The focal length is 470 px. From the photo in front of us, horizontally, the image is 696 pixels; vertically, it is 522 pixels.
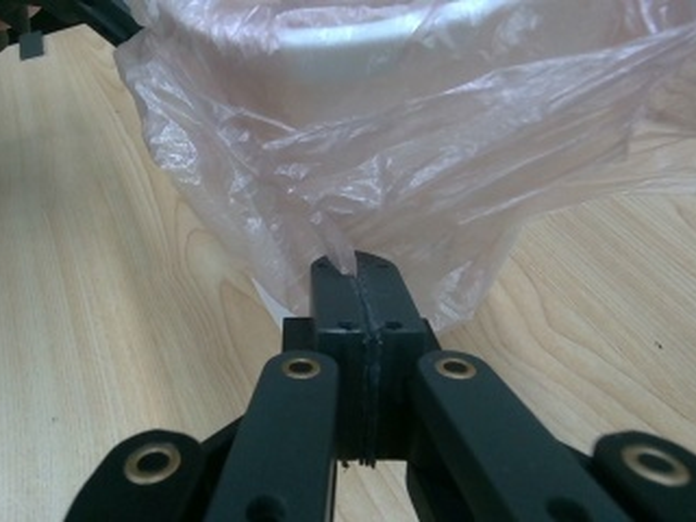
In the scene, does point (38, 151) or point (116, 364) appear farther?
point (38, 151)

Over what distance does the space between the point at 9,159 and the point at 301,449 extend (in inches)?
13.87

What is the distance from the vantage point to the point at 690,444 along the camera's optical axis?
19.2cm

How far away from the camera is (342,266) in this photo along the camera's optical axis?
0.106 metres

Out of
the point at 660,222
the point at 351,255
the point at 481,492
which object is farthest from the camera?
the point at 660,222

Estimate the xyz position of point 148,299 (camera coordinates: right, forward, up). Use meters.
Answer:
(-0.102, 0.233, -0.019)

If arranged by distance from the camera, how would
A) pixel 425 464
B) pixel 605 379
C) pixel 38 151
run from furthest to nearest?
1. pixel 38 151
2. pixel 605 379
3. pixel 425 464

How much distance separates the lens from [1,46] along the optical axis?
0.235 m

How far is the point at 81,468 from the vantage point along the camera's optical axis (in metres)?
0.181

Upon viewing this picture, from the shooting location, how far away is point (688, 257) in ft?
0.811

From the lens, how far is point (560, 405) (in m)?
0.200

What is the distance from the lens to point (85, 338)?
220 millimetres

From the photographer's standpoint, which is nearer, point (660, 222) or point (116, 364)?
point (116, 364)

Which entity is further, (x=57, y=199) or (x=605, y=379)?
(x=57, y=199)

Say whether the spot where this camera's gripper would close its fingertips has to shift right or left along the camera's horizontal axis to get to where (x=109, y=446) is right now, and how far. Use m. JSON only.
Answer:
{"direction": "left", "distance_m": 0.098}

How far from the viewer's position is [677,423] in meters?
0.197

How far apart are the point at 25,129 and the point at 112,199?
0.388 ft

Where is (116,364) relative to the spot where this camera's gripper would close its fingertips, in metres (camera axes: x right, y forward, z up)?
(-0.107, 0.098, -0.040)

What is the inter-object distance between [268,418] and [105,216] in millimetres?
255

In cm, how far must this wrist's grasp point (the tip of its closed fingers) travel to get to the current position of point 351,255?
1.1

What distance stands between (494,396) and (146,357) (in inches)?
7.36

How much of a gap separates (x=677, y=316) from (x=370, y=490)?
6.33 inches

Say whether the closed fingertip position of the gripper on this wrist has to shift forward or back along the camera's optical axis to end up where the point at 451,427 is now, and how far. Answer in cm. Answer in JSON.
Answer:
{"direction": "back", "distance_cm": 5.2}

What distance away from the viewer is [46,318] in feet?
0.743

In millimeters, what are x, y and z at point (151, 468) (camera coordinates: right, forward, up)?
(-24, 55, -25)

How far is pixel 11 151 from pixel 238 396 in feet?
0.847

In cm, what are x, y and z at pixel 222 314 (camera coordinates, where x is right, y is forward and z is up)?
(-6.1, 22.7, -2.6)
